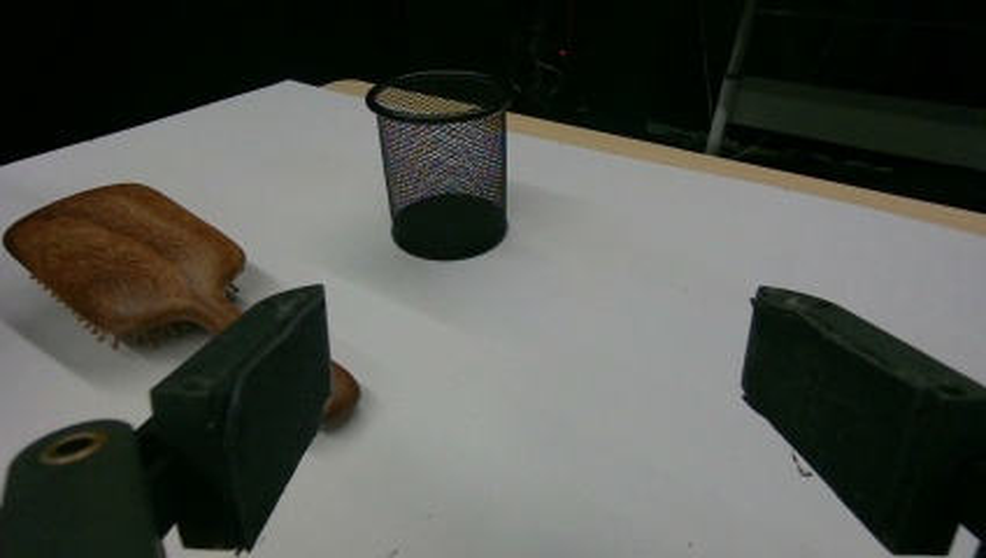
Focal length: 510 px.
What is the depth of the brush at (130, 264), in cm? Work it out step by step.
True size ≈ 8.7 cm
Edge pixels: (79, 320), (183, 207)
Size in pixels = √((183 - 79)² + (320 - 207)²) = 154 px
Depth = focal length × true size / size in pixels = 510 × 8.7 / 154 = 28.8 cm
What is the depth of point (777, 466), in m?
0.214
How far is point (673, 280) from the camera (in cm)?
31.5
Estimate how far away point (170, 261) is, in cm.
26.6
